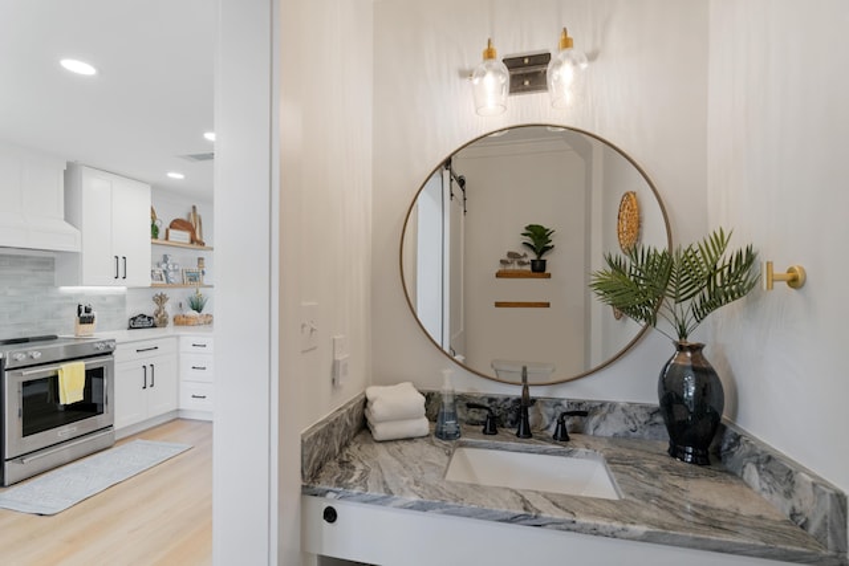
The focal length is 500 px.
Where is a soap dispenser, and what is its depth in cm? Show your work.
Pixel: (447, 411)
Endpoints: (446, 370), (447, 439)
Size in pixels = √((447 − 446)² + (439 − 370)²) = 69 px
Actual size ≈ 19.1 cm
Distance = focal length × actual size ÷ size in pixels = 500 × 19.1 ÷ 69 = 138.4 cm
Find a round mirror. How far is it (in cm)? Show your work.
Pixel: (496, 260)
Endpoints: (464, 366), (592, 135)
Size in pixels = √((592 − 464)² + (366 − 135)²) = 264 px
Actual size ≈ 77.0 cm
Distance = focal length × actual size ÷ size in pixels = 500 × 77.0 ÷ 264 = 145.8 cm
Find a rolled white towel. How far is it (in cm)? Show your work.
Pixel: (399, 428)
Endpoints: (372, 431), (429, 426)
Size in pixels = √((429 − 372)² + (431 − 426)²) = 57 px
Actual size ≈ 15.7 cm
Distance = focal length × actual size ÷ size in pixels = 500 × 15.7 ÷ 57 = 137.7 cm
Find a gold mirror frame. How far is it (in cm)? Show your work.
Pixel: (621, 232)
Endpoints: (414, 314), (658, 192)
Size in pixels = √((658 − 414)² + (314 − 192)²) = 273 px
Actual size ≈ 75.7 cm
Distance = focal length × actual size ÷ size in pixels = 500 × 75.7 ÷ 273 = 138.6 cm
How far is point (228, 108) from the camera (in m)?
1.039
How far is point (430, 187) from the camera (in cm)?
150.1
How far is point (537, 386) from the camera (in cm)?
143.1
